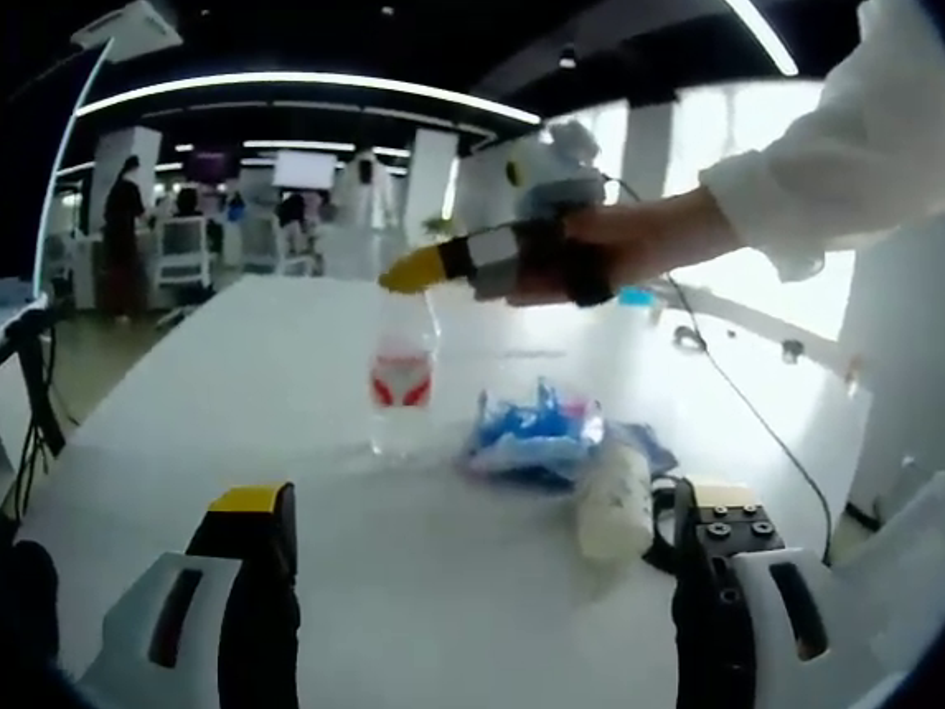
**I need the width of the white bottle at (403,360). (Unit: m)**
about 0.048 m

